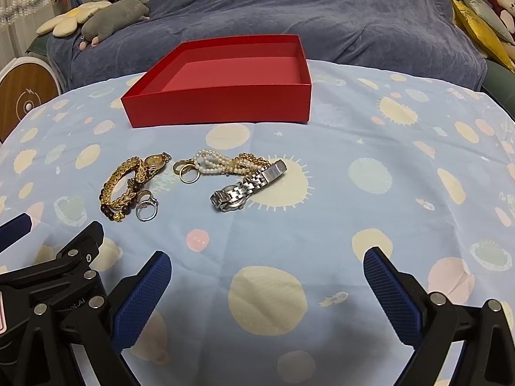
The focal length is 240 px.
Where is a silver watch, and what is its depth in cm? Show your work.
Position in the image: (231, 197)
Endpoints: (214, 206), (286, 170)
Apparent span = sqrt((286 - 214)^2 + (206 - 170)^2) = 80 px
Actual span ≈ 7.0 cm
Distance = focal length * actual span / apparent span = 240 * 7.0 / 80 = 21.0 cm
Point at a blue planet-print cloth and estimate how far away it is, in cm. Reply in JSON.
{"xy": [268, 329], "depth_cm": 13.1}
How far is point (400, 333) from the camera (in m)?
0.064
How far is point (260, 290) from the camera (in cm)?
14.9
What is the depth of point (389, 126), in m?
0.270
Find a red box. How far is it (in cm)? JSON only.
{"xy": [255, 78], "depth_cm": 36.2}
